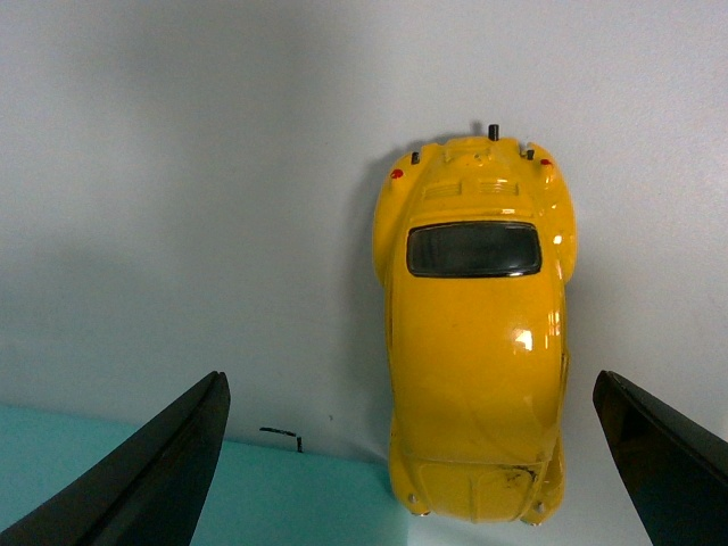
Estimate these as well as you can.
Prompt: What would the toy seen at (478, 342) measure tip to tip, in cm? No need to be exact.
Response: 8 centimeters.

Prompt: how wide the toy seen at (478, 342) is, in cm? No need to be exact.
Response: 3 centimeters.

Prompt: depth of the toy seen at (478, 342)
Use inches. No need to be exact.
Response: 3 inches.

